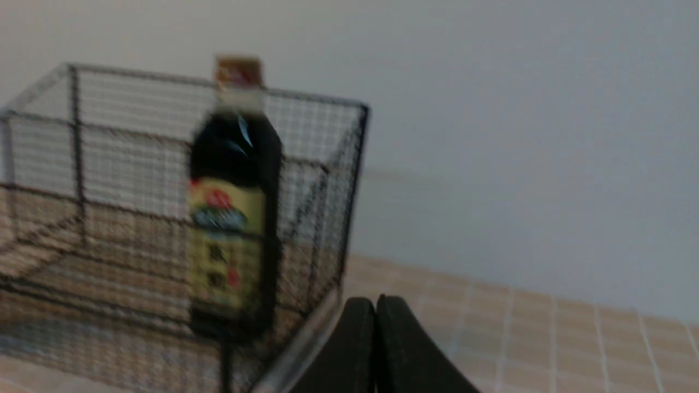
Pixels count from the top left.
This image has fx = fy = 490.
Could you estimate how far the vinegar bottle at column 234, row 202 is from the camera? Approximately 37.1 cm
What's the as-the-crow-flies distance from the spot at column 157, row 263 to the vinegar bottle at column 234, row 202? Approximately 30.4 cm
I'd like the distance from the camera to the spot at column 20, row 354. Approximately 44.3 cm
How far is the spot at column 157, row 263 from me, looking through this camera? Approximately 61.9 cm
Which lies at a shorter distance from the camera: the spot at column 22, row 157 or the spot at column 611, row 79? The spot at column 611, row 79
What's the camera depth reading for the spot at column 627, row 304? Approximately 59.0 cm
